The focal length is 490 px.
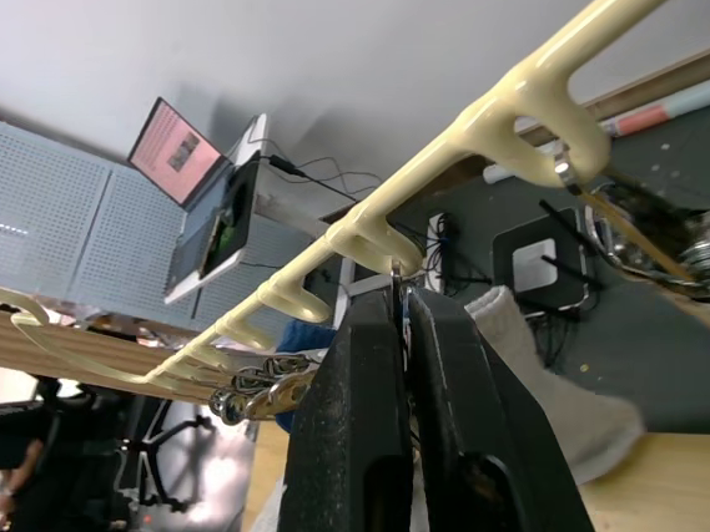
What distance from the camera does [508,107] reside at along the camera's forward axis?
8.0 centimetres

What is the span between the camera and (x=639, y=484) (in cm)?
27.9

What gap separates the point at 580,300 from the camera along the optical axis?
3.180 ft

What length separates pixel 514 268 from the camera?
43.30 inches

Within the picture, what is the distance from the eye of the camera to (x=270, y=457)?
0.621m

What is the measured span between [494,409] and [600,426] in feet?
0.947

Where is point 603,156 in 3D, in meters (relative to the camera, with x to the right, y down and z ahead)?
(0.044, -0.020, 0.086)

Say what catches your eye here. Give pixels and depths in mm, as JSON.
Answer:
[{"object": "clip", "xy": [396, 287], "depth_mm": 94}]

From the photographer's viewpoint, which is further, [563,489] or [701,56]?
[701,56]

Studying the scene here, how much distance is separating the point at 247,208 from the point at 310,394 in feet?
3.283

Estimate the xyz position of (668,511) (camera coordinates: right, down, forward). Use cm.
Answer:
(17.0, 13.3, 26.5)

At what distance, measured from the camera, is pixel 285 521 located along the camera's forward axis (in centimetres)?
5.8

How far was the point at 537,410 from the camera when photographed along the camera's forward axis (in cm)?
6.8

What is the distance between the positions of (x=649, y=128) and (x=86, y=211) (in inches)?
61.72

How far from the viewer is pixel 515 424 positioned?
0.212 feet

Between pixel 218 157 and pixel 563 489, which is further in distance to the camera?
pixel 218 157

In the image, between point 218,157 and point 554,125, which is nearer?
point 554,125

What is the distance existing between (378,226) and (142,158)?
4.668ft
